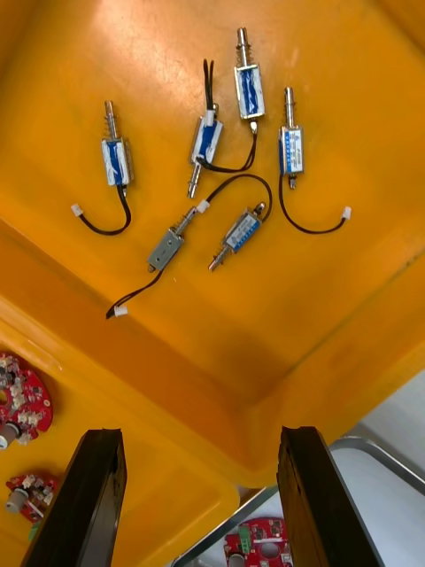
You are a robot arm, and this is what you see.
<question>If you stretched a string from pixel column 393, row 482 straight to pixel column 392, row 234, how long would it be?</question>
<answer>Roughly 23.4 centimeters.</answer>
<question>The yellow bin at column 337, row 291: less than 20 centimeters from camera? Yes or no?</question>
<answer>no</answer>
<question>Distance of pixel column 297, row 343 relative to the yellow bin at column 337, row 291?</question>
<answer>Somewhere around 5.3 centimeters.</answer>
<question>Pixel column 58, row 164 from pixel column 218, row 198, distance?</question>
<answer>I'd say 11.7 centimeters.</answer>
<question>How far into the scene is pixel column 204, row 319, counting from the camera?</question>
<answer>28.0 centimeters.</answer>
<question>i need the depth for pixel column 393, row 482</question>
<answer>Approximately 31.6 centimeters.</answer>
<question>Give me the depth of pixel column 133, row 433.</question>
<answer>Around 32.0 centimeters.</answer>
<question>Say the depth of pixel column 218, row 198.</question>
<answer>The depth is 24.8 centimeters.</answer>
